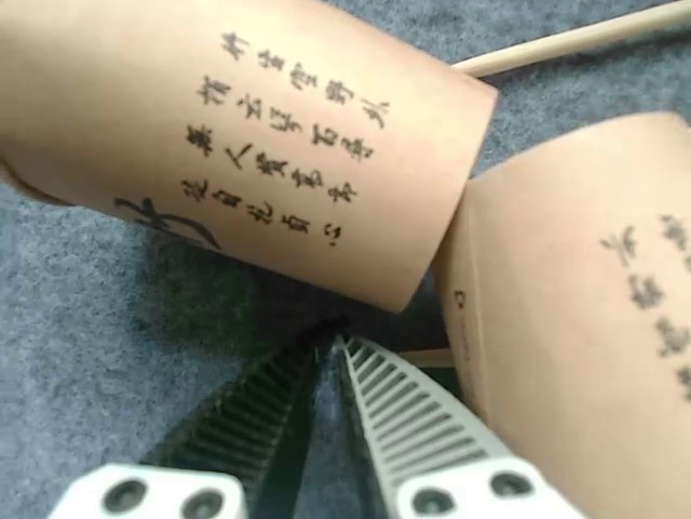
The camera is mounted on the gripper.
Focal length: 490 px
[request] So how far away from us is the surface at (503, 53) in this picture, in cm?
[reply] Looks like 13.2 centimetres.
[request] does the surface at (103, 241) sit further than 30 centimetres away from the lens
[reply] no
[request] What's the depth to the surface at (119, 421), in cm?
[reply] About 14.5 centimetres.
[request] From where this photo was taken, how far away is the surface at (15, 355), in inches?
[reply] Depth: 5.9 inches.
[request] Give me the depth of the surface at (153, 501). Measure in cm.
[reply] Roughly 6.7 centimetres.
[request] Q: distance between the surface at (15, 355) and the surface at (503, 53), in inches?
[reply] Around 6.6 inches.
